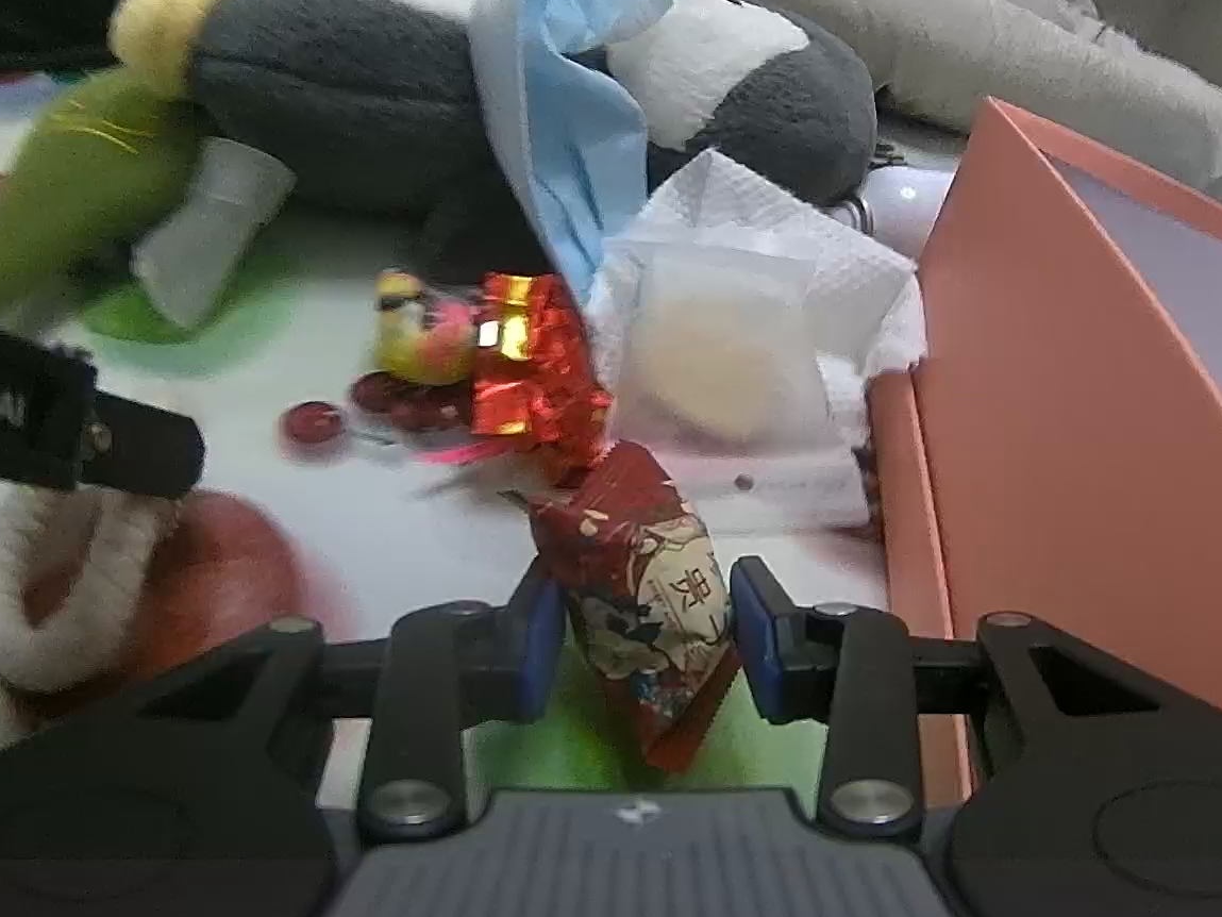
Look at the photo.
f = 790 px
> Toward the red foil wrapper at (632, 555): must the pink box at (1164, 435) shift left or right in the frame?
left
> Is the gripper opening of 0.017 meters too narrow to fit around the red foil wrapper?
yep
